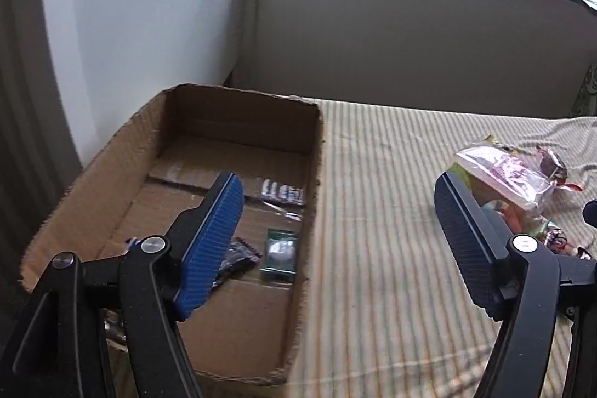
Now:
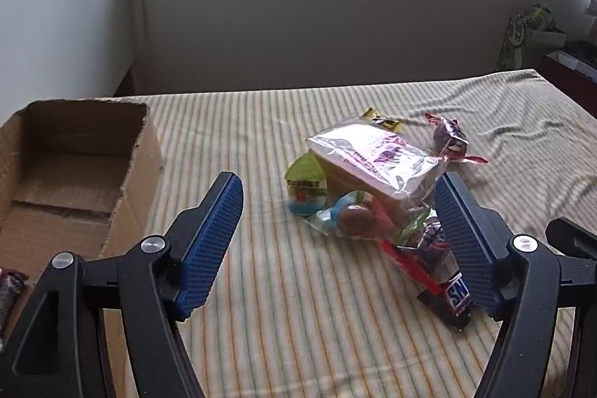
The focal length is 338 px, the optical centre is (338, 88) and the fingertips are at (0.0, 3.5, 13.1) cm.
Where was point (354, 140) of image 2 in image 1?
[490, 159]
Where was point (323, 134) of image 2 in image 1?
[466, 151]
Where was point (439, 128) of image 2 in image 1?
[547, 158]
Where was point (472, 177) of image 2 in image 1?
[568, 202]
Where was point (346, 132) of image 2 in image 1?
[482, 152]
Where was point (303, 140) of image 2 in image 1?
[439, 155]
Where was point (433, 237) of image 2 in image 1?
[551, 243]
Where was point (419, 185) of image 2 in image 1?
[539, 201]
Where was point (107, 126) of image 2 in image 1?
[266, 119]
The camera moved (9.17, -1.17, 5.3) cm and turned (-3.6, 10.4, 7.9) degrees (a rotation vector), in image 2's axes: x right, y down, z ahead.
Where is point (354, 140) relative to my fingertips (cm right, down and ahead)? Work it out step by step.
In image 1: (490, 159)
Lens distortion: too large to triangulate
Depth by eye ≈ 30.1 cm
Right of the camera = (x − centre x) × depth / focal length = (354 − 338) × 30.1 / 338 = 1.4 cm
Down from the camera = (y − centre y) × depth / focal length = (140 − 88) × 30.1 / 338 = 4.6 cm
From the fingertips = (right, down, depth) − fingertips = (1.4, 4.6, 30.1) − (0.0, 3.5, 13.1) = (1.4, 1.1, 17.0) cm
Between the fingers? no
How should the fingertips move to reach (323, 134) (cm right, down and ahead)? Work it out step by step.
In image 1: (466, 151)
Lens distortion: too large to triangulate
Depth by eye ≈ 30.1 cm
Right of the camera = (x − centre x) × depth / focal length = (323 − 338) × 30.1 / 338 = -1.3 cm
Down from the camera = (y − centre y) × depth / focal length = (134 − 88) × 30.1 / 338 = 4.1 cm
From the fingertips = (right, down, depth) − fingertips = (-1.3, 4.1, 30.1) − (0.0, 3.5, 13.1) = (-1.3, 0.6, 17.0) cm
Between the fingers? no
